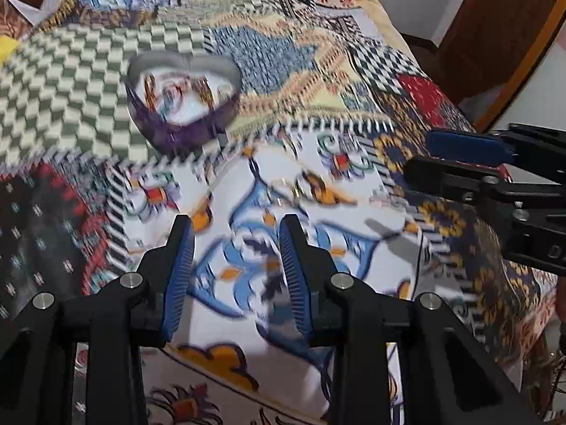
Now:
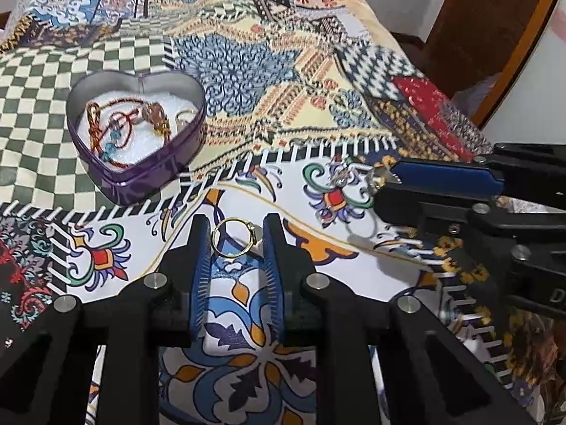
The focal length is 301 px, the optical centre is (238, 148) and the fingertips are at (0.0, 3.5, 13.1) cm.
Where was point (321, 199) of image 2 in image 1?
[331, 160]
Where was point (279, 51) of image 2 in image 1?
[300, 45]
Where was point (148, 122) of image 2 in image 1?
[196, 92]
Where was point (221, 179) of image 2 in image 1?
[254, 139]
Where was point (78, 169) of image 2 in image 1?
[131, 128]
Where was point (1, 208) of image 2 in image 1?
[65, 155]
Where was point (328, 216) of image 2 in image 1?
[336, 173]
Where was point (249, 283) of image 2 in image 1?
[276, 213]
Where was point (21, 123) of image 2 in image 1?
[78, 88]
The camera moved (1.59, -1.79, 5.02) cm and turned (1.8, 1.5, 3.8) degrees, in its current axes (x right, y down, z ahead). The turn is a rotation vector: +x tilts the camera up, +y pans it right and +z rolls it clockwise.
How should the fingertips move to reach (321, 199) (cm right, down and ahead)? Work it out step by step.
Match in image 1: (331, 160)
Lens distortion: small
With the camera's turn undone = (331, 160) rotated by (-1.8, -1.5, -3.8) degrees = (323, 163)
Shift in y = 163 - 199 = -36 px
Pixels from centre = 163 - 148 = 15 px
Depth = (focal length × move down - pixels from centre × move ahead) / shift = (301 × (-1.79) - 15 × 5.02) / (-36) = (-538.79 - 75.3) / (-36) = -614.09 / (-36) = 17.1 cm
Right of the camera ≈ 4.9 cm
Down from the camera ≈ 3.0 cm
From the fingertips = (right, down, depth) - fingertips = (4.9, 3.0, 17.1) - (0.0, 3.5, 13.1) = (4.9, -0.5, 4.0) cm
If I closed now, would that point be between the fingertips? no
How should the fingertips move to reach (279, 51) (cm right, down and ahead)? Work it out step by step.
Match in image 1: (300, 45)
Lens distortion: small
With the camera's turn undone = (300, 45) rotated by (-1.8, -1.5, -3.8) degrees = (285, 52)
Shift in x = 285 - 279 = 6 px, too small to triangulate
Depth by eye ≈ 30.6 cm
Right of the camera ≈ 4.3 cm
Down from the camera ≈ -10.3 cm
From the fingertips = (right, down, depth) - fingertips = (4.3, -10.3, 30.6) - (0.0, 3.5, 13.1) = (4.3, -13.8, 17.5) cm
If I closed now, would that point be between the fingertips? no
